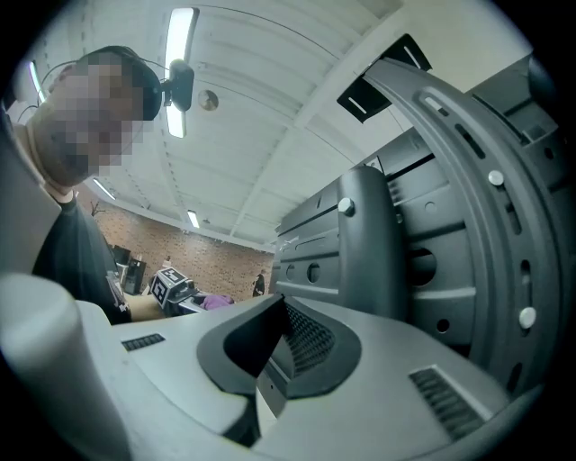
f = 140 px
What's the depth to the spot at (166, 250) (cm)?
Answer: 316.8
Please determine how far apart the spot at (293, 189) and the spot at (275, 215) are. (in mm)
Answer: 1062
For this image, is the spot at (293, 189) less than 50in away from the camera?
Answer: no
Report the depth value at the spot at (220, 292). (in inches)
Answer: 147.9
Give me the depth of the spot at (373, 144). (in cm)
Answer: 125.1
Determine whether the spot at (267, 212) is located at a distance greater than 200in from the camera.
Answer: no
